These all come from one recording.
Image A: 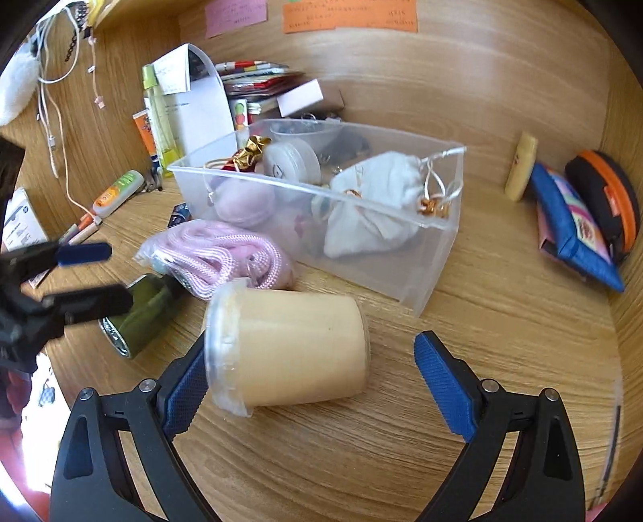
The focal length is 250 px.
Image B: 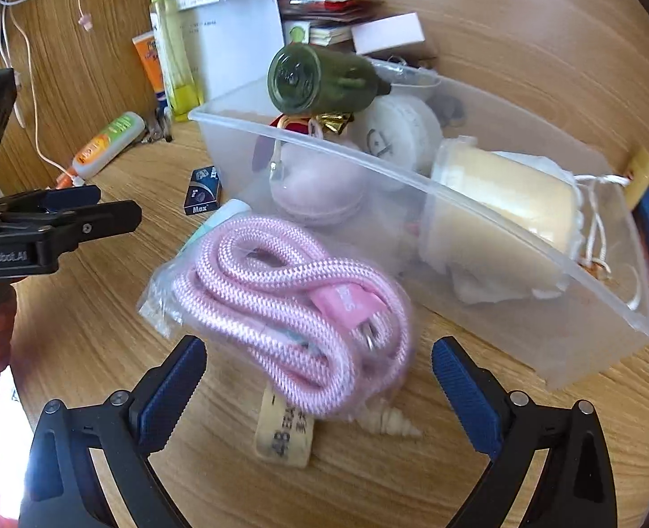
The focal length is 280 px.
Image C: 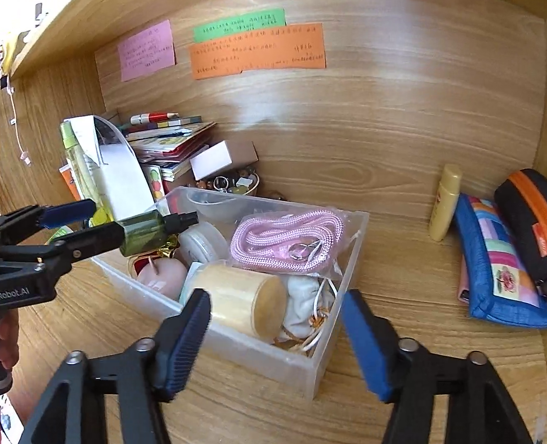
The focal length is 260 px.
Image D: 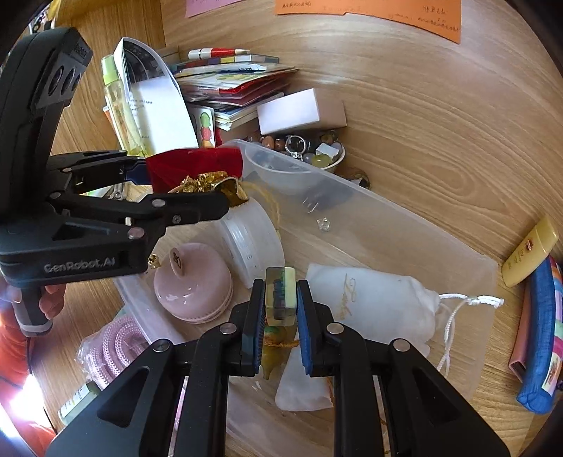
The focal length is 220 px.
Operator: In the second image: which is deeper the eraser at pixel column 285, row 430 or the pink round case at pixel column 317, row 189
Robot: the pink round case
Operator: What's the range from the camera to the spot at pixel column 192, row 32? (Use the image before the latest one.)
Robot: approximately 30.2 cm
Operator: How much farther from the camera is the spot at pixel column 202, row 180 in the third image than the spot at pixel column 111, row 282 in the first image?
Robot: 16.6 cm
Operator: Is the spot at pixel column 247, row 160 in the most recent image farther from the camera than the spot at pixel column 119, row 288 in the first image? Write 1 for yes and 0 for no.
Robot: 1
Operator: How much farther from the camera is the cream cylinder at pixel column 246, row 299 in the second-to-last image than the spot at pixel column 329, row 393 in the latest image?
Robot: 7.8 cm
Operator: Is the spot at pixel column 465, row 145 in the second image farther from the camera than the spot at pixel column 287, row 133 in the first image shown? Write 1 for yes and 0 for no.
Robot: 0
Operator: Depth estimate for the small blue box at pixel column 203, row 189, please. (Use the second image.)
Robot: approximately 19.2 cm
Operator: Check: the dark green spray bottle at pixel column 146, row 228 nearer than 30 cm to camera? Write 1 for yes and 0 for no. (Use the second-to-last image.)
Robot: 1
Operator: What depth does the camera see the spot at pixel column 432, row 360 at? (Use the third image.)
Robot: approximately 6.2 cm
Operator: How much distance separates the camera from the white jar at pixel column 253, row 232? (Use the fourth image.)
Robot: approximately 13.4 cm
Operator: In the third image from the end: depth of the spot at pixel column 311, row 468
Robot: approximately 9.6 cm
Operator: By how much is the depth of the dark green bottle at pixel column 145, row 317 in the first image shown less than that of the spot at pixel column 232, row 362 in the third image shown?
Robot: 7.1 cm
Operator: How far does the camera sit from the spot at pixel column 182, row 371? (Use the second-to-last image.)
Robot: approximately 6.7 cm
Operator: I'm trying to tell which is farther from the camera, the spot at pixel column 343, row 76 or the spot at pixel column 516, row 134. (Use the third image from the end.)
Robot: the spot at pixel column 516, row 134
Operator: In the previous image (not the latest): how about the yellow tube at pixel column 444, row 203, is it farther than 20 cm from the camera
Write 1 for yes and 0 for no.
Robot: 1
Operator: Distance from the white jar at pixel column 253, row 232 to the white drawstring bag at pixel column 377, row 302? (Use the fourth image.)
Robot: approximately 8.5 cm
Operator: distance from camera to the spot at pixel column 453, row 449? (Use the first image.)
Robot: approximately 9.6 cm
